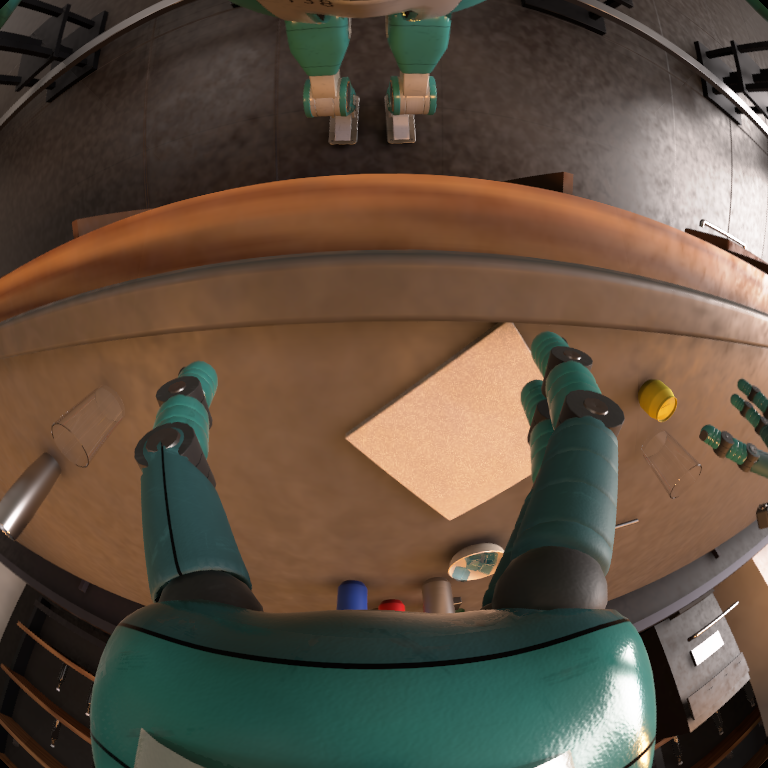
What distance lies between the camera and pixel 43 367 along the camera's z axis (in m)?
0.31

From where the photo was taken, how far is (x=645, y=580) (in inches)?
32.12

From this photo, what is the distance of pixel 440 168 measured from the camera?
971 millimetres

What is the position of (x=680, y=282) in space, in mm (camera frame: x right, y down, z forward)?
(492, -168, 357)

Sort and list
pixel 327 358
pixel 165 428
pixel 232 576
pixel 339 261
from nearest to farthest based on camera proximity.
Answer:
pixel 232 576
pixel 165 428
pixel 339 261
pixel 327 358

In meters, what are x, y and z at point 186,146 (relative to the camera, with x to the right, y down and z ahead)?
(-0.773, -0.929, 0.856)

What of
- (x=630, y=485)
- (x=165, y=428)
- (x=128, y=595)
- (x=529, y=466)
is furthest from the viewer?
(x=128, y=595)

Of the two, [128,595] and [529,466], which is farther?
[128,595]

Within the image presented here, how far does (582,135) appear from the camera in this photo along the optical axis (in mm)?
855

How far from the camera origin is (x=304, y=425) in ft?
1.19

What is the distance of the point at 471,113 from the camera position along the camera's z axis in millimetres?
854

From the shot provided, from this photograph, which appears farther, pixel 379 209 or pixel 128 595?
pixel 128 595

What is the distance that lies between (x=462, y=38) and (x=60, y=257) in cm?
140.4

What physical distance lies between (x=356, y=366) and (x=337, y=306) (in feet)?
0.27

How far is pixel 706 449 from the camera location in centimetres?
43.7

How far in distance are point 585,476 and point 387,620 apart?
4.3 cm

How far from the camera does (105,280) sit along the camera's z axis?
342 millimetres

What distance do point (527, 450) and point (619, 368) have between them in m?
0.16

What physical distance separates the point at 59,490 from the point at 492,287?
961 mm

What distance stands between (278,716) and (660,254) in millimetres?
585

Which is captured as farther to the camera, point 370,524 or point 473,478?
point 370,524

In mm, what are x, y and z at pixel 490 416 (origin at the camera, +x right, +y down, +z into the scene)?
(120, 37, 351)

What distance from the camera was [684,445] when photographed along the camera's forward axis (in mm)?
421
